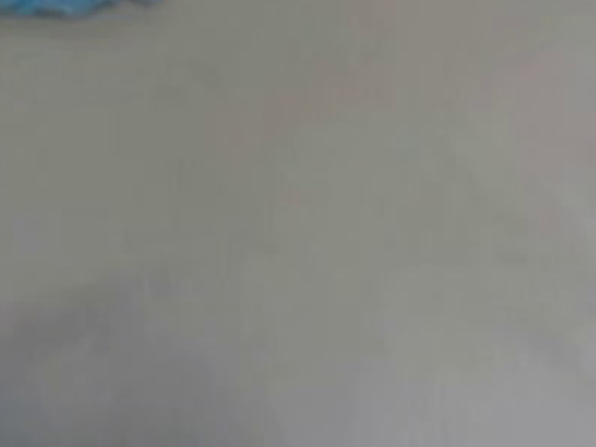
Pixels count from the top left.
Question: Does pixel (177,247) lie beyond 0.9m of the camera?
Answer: No

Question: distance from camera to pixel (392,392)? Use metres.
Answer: 0.385m

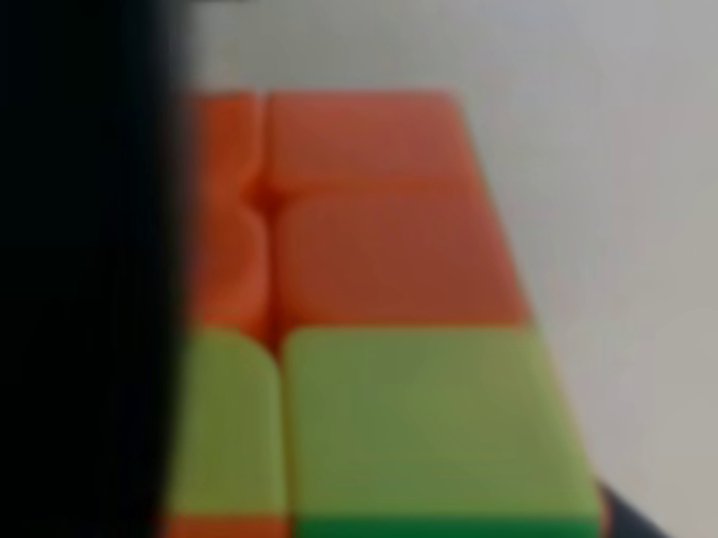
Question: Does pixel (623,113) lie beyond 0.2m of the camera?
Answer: Yes

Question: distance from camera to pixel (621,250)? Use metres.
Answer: 0.452m

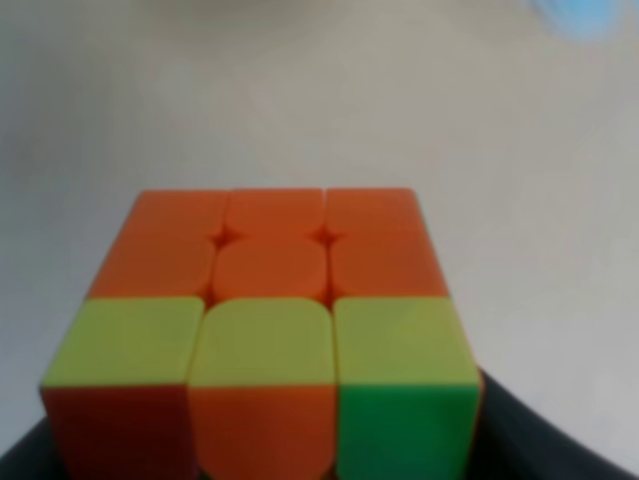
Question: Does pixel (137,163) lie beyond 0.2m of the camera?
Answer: Yes

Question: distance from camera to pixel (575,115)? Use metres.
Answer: 0.302m

